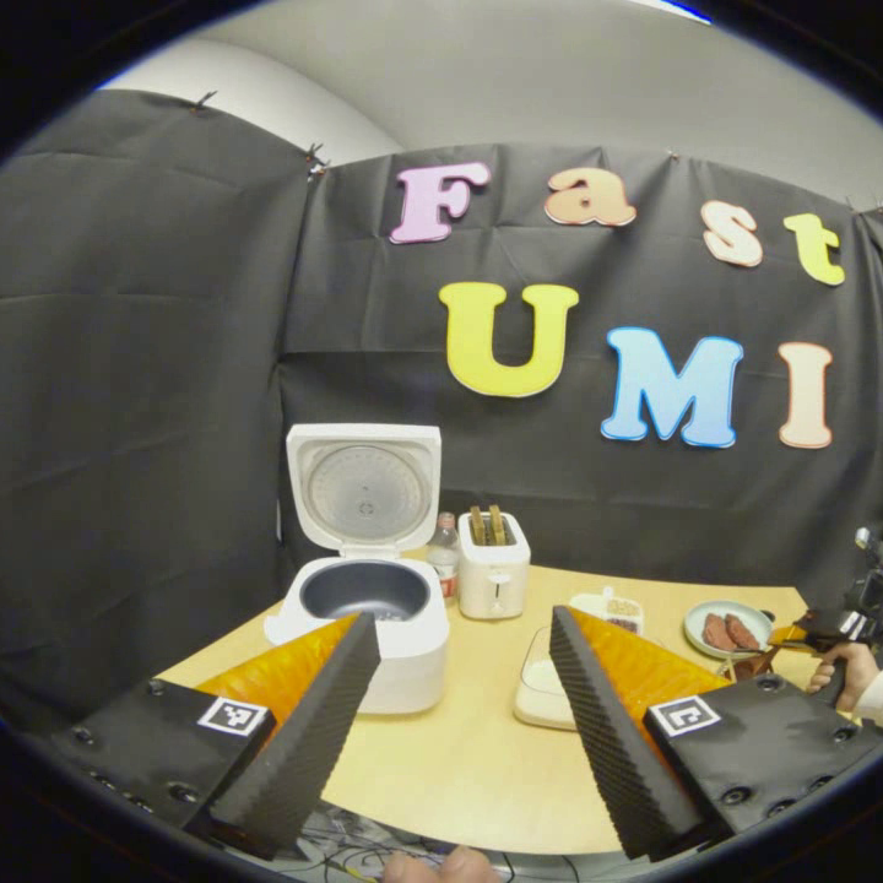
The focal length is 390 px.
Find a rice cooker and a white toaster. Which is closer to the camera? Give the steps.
Rice cooker: pixel (410, 651), depth ≈ 41.0 cm
White toaster: pixel (493, 574), depth ≈ 72.9 cm
Comparison: 41.0 < 72.9
Closer to the camera: rice cooker
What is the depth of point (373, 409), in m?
1.101
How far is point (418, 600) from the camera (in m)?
0.633
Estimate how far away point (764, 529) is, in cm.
86.4
